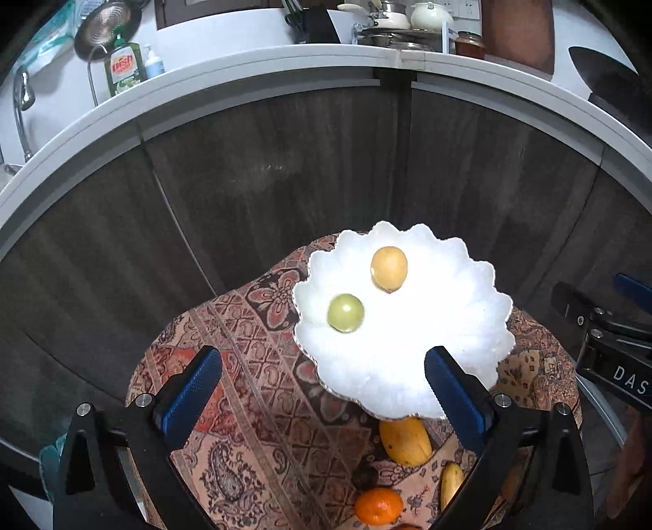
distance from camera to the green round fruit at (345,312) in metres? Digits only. 0.297
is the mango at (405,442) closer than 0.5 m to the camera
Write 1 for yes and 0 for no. 1
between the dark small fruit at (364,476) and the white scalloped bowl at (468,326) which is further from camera white scalloped bowl
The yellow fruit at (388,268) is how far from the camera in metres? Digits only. 0.341
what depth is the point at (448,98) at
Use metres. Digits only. 0.298
